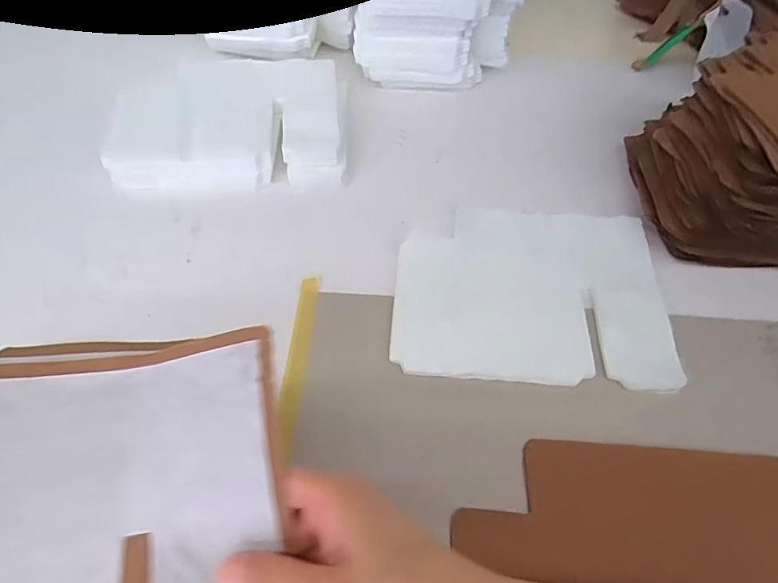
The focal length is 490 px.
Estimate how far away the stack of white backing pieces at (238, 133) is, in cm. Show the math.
Edges: (109, 126), (345, 126)
True span ≈ 26.1 cm
Span in the image = 345 - 109 = 236 px
Depth = focal length × true span / span in the image = 490 × 26.1 / 236 = 54.2 cm
